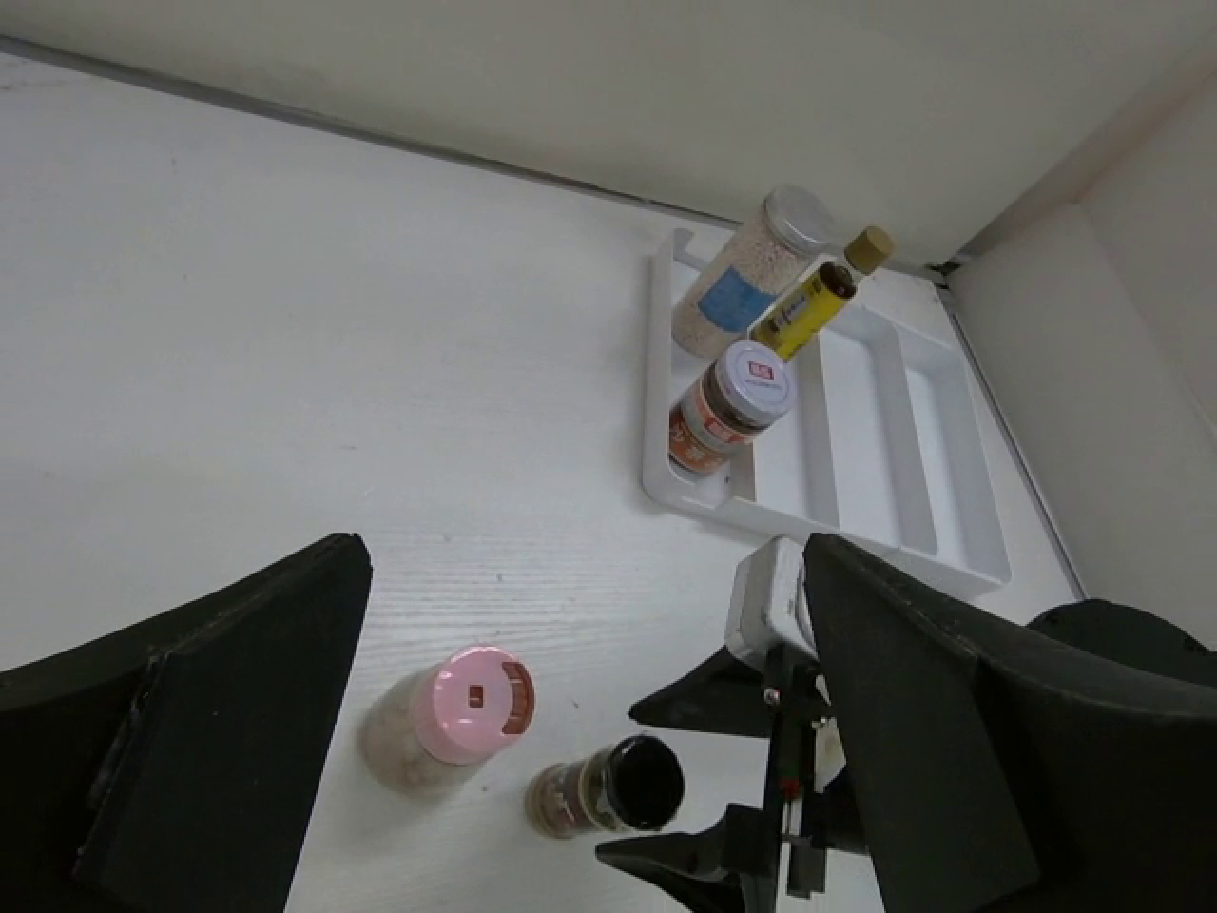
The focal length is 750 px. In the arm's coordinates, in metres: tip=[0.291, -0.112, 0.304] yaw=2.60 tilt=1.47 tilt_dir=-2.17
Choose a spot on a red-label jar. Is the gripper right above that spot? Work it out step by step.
Red-label jar: at (727, 404)
Going straight down, the gripper lands at: (340, 780)
Offset right in the picture: about 0.196 m
Offset up in the picture: about 0.238 m
Picture right, in the arm's axes = (cos(yaw), sin(yaw)) = (cos(2.60), sin(2.60)) = (-0.857, 0.516)
Picture up, in the arm's axes = (-sin(yaw), cos(yaw)) = (-0.516, -0.857)
Move = offset right * picture right + offset up * picture up = 0.196 * (-0.857, 0.516) + 0.238 * (-0.516, -0.857) = (-0.291, -0.103) m
New position = tip + move = (0.291, -0.112) + (-0.291, -0.103) = (0.000, -0.215) m
Distance to move = sqrt((-0.291)^2 + (-0.103)^2) = 0.309 m
Lined up (within 0.02 m)? 0.309 >= 0.02, so no
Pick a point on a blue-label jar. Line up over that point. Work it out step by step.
Blue-label jar: at (759, 267)
Going straight down, the gripper lands at: (340, 780)
Offset right in the picture: about 0.217 m
Offset up in the picture: about 0.351 m
Picture right, in the arm's axes = (cos(yaw), sin(yaw)) = (cos(2.60), sin(2.60)) = (-0.857, 0.516)
Picture up, in the arm's axes = (-sin(yaw), cos(yaw)) = (-0.516, -0.857)
Move = offset right * picture right + offset up * picture up = 0.217 * (-0.857, 0.516) + 0.351 * (-0.516, -0.857) = (-0.367, -0.189) m
New position = tip + move = (0.291, -0.112) + (-0.367, -0.189) = (-0.076, -0.301) m
Distance to move = sqrt((-0.367)^2 + (-0.189)^2) = 0.413 m
Lined up before the move (within 0.02 m)? 0.413 >= 0.02, so no
